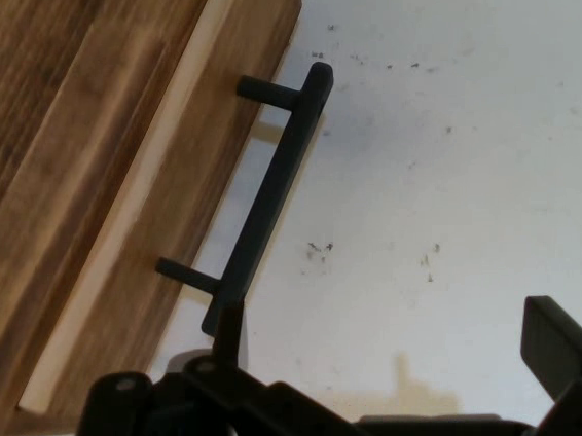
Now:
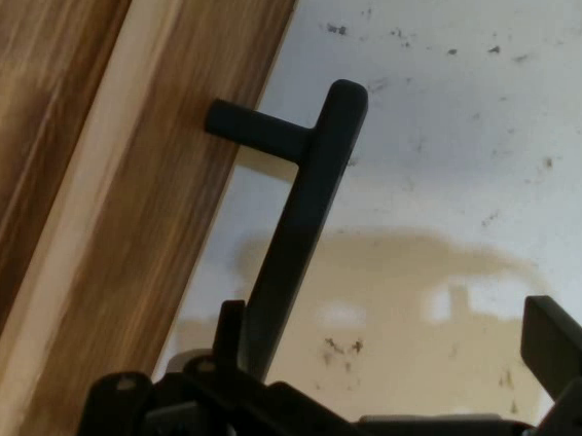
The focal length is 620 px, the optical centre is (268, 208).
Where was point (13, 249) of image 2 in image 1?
[138, 125]
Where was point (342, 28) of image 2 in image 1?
[321, 54]
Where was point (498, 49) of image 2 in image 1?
[417, 65]
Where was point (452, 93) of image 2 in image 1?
[389, 90]
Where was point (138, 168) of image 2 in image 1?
[202, 95]
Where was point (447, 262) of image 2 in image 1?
[386, 191]
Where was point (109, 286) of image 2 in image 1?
[181, 165]
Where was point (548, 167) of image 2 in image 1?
[448, 132]
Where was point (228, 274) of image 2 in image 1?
[243, 205]
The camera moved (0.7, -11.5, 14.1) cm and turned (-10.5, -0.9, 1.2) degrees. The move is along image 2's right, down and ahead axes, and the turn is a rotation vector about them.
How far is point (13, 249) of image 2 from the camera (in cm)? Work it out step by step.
Same point in image 1: (138, 125)
Lens distortion: small
Corrected for the turn = (138, 125) rotated by (10.5, 0.9, -1.2) degrees = (140, 8)
Shift in y = 8 - 249 = -241 px
Pixels from centre = 8 - 208 = -200 px
Depth = (focal length × move down - pixels from centre × move ahead) / shift = (620 × (-11.5) - (-200) × 14.1) / (-241) = (-7130 - (-2820)) / (-241) = -4310 / (-241) = 17.9 cm
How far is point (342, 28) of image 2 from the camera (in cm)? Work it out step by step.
Same point in image 1: (321, 54)
Lens distortion: small
Corrected for the turn = (321, 54) rotated by (10.5, 0.9, -1.2) degrees = (330, -76)
Shift in y = -76 - 28 = -104 px
Pixels from centre = -76 - 208 = -284 px
Depth = (focal length × move down - pixels from centre × move ahead) / shift = (620 × (-11.5) - (-284) × 14.1) / (-104) = (-7130 - (-4004.4)) / (-104) = -3125.6 / (-104) = 30.1 cm
